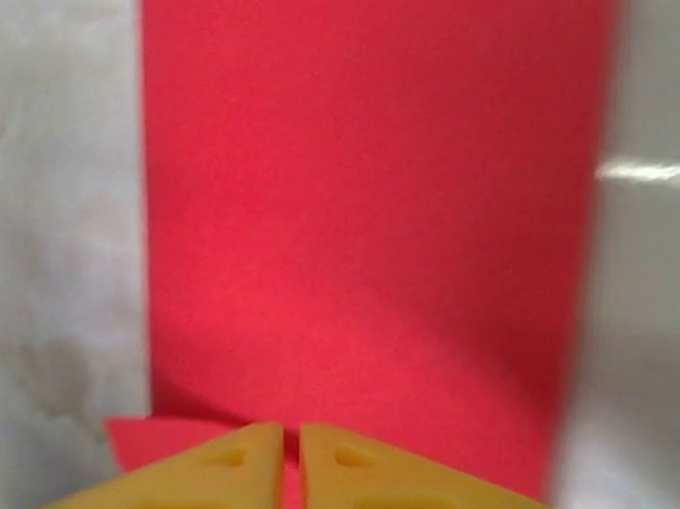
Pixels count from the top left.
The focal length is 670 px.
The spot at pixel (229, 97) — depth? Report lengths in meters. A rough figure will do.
0.13
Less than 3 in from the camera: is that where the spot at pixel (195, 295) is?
No
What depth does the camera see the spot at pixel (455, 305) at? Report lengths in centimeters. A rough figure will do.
11
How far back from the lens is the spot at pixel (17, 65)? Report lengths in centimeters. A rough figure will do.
18
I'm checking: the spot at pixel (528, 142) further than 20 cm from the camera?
No
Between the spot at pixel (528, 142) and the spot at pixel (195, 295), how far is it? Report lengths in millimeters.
81
